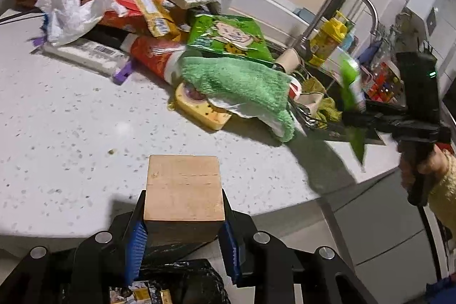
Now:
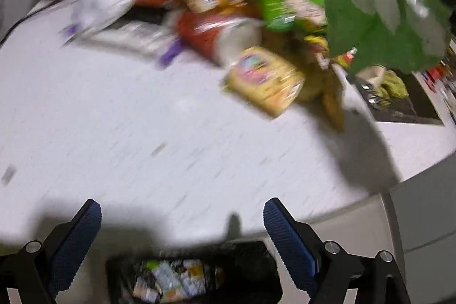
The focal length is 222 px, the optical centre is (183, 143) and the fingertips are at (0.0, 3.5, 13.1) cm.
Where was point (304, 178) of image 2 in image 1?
[241, 183]
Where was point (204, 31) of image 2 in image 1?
[157, 54]
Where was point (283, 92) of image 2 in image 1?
[221, 111]
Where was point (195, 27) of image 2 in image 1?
[149, 50]
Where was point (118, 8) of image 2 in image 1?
[85, 25]
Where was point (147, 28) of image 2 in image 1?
[105, 48]
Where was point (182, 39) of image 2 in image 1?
[136, 61]
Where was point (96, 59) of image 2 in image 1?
[59, 70]
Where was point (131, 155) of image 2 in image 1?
[87, 156]
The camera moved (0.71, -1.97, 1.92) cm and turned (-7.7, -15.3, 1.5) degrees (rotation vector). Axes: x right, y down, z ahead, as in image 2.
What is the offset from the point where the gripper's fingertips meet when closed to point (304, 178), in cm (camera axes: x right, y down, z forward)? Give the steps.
In image 1: (241, 183)
Lens distortion: too large to triangulate
Depth: about 16.0 cm
Right of the camera: about 9.9 cm
Down from the camera: about 2.9 cm
From the fingertips = (right, down, depth) - fingertips = (9.9, 2.9, 16.0) - (0.0, 3.5, 13.1) = (9.9, -0.6, 2.9) cm
Between the fingers? no
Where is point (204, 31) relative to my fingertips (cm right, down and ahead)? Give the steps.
In image 1: (157, 54)
Lens distortion: too large to triangulate
Depth: about 19.2 cm
Right of the camera: about 2.0 cm
Down from the camera: about -10.7 cm
From the fingertips = (right, down, depth) - fingertips = (2.0, -10.7, 19.2) - (0.0, 3.5, 13.1) = (2.0, -14.2, 6.1) cm
Between the fingers? no
